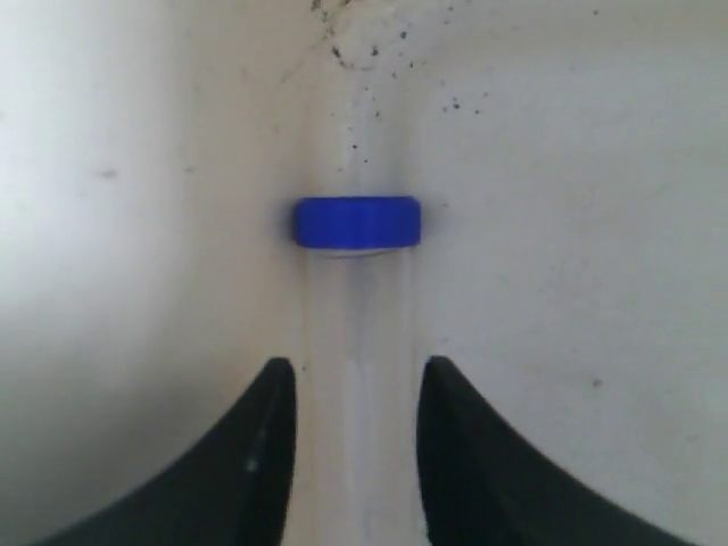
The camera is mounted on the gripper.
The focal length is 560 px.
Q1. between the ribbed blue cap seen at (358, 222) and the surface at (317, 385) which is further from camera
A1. the surface at (317, 385)

